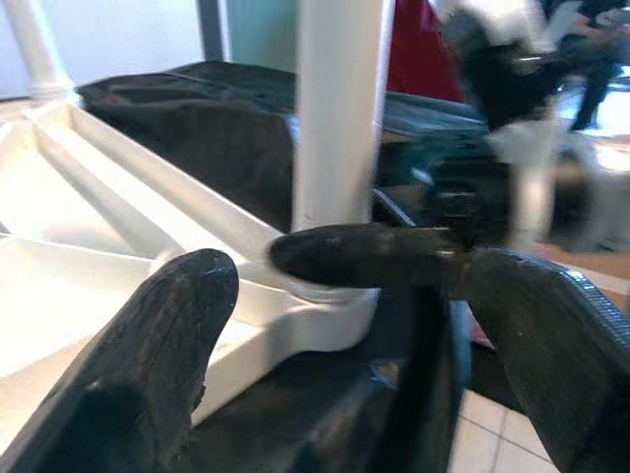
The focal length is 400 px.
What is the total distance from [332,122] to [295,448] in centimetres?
14.0

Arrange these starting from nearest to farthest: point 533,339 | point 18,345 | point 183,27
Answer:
point 533,339 < point 18,345 < point 183,27

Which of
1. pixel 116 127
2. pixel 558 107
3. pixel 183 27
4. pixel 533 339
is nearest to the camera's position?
pixel 533 339

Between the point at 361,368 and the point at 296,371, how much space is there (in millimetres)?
33

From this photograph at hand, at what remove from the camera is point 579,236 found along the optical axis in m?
0.19

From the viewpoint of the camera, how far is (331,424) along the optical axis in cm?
17.5

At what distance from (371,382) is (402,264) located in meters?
0.07

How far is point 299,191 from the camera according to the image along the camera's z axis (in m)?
0.20

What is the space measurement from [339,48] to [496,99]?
0.07 meters

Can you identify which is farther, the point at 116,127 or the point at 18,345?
the point at 116,127

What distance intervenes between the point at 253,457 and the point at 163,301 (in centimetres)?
11.9

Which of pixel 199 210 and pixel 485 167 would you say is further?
pixel 199 210

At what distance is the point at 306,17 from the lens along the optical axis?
6.34 inches

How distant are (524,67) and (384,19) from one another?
57mm

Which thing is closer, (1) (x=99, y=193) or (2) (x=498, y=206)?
(2) (x=498, y=206)

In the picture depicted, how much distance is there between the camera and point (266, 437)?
0.545 ft

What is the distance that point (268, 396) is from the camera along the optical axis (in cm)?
18.2

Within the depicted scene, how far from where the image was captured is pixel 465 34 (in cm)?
14.6

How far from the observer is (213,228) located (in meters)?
0.28

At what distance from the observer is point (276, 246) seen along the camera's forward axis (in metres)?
0.20

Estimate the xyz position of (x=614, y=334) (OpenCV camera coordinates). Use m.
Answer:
(0.045, 0.015, 0.061)

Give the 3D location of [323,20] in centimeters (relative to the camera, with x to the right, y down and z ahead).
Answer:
(-0.1, -8.7, 15.7)

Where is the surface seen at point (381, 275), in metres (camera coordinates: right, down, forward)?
(0.025, 0.017, 0.177)
